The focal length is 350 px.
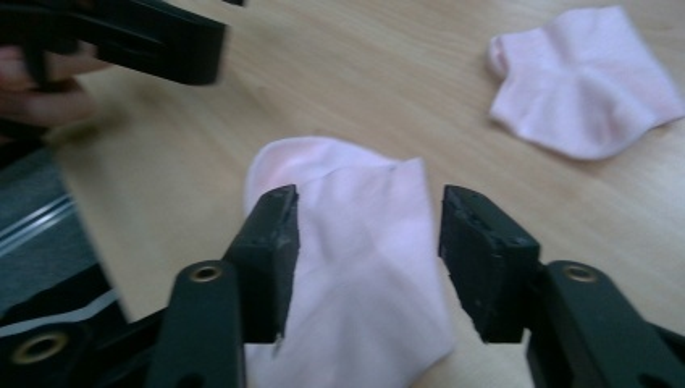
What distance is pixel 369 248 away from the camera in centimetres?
15.2

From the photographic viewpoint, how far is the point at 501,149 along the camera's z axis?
18.2 cm

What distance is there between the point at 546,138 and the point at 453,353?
0.388 ft

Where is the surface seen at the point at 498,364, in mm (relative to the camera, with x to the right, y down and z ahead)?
(56, 60, 124)

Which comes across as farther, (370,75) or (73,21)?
(370,75)

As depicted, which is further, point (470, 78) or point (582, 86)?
point (470, 78)

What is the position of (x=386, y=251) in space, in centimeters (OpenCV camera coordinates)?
(2.0, 2.4, 15.1)

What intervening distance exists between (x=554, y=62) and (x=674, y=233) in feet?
0.338

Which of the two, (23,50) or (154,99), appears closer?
(23,50)

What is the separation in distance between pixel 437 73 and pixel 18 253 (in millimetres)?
1303

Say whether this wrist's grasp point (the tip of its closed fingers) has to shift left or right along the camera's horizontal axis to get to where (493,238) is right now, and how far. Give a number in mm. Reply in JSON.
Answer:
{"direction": "right", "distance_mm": 23}

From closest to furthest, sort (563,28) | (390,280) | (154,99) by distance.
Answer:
(390,280) → (563,28) → (154,99)

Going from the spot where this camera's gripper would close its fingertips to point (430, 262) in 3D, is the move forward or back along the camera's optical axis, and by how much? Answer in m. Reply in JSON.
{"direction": "forward", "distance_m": 0.033}

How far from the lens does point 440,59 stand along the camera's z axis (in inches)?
9.15

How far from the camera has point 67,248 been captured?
3.330ft

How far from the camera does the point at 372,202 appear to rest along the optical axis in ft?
0.536

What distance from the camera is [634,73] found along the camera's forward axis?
0.182 metres

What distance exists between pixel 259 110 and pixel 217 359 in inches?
7.45

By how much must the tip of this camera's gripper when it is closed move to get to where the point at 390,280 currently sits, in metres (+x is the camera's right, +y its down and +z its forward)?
(0.011, 0.027, 0.031)

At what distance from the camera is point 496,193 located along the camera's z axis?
16.7 centimetres

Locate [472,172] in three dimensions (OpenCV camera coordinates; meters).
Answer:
(0.066, -0.011, 0.176)

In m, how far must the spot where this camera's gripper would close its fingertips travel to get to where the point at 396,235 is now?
0.045

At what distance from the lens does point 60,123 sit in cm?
18.7

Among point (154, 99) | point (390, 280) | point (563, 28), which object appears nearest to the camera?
point (390, 280)

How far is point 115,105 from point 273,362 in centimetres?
20.5

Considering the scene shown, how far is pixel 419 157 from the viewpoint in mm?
184

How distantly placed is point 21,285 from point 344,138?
3.934 feet
